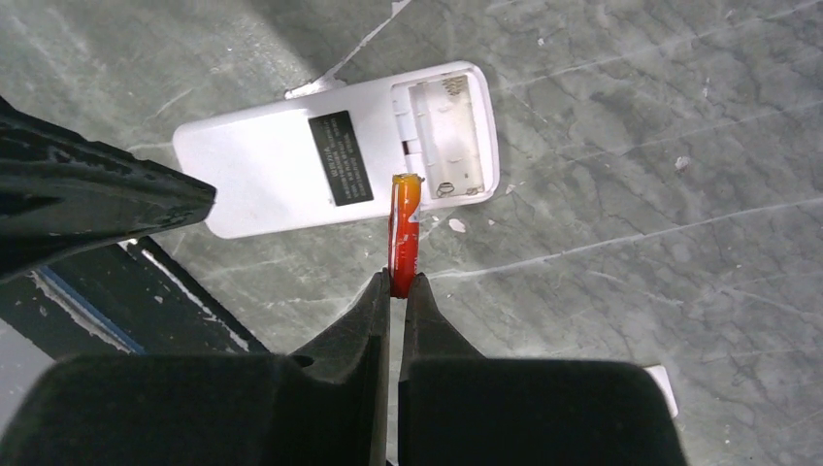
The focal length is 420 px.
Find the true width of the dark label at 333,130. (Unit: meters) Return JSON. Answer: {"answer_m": 0.017}
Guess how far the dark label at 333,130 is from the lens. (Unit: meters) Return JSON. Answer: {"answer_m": 0.164}
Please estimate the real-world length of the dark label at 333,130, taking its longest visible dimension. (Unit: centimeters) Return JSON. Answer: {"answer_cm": 3.6}
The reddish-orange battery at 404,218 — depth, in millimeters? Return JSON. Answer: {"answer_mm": 143}
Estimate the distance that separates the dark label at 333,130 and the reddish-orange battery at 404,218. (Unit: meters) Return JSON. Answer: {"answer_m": 0.050}
